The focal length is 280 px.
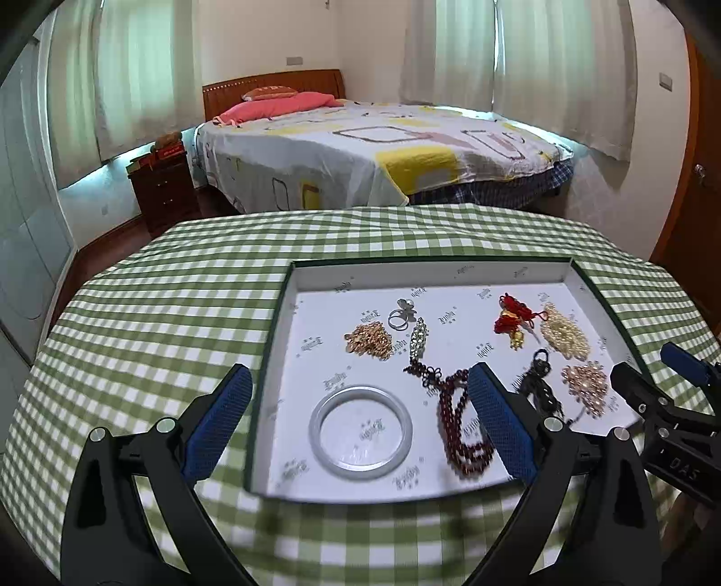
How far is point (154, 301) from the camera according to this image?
0.280 meters

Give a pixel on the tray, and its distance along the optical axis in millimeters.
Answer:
[271, 361], 190 millimeters

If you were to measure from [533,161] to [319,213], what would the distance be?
95.5 cm

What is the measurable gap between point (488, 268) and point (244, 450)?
0.283 m

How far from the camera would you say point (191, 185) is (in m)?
1.624

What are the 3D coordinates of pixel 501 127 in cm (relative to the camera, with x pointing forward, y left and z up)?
(112.6, -73.4, 85.1)

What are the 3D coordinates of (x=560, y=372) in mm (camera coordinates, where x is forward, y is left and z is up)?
(194, -179, -73)

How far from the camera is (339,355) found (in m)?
0.223

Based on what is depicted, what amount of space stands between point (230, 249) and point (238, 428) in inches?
10.01

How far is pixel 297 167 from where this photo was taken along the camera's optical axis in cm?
63.5

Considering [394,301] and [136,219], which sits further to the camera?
[136,219]

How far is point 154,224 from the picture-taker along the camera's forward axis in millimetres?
1564

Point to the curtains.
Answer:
(563, 68)

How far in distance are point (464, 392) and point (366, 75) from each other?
274.4cm

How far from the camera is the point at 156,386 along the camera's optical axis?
0.635ft

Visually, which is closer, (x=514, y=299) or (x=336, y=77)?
(x=514, y=299)

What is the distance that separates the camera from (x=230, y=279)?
0.308 metres

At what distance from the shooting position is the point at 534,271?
277 mm

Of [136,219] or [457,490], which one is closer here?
[457,490]
